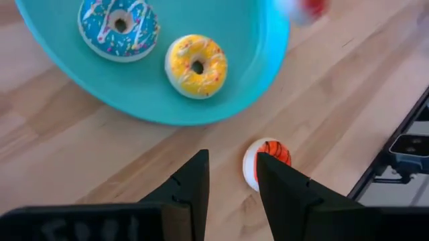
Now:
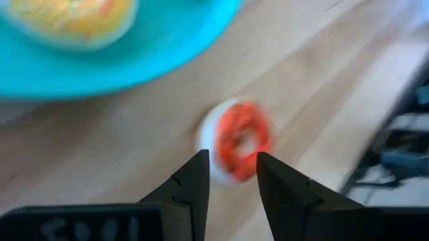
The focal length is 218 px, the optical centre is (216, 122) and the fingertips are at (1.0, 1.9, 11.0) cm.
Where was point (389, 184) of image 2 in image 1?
[401, 179]
